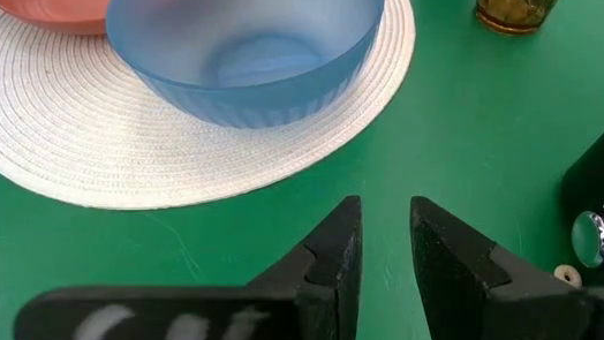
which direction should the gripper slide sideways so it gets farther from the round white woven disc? right
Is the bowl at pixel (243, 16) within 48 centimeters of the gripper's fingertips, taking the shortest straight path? yep
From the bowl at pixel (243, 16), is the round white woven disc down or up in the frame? down
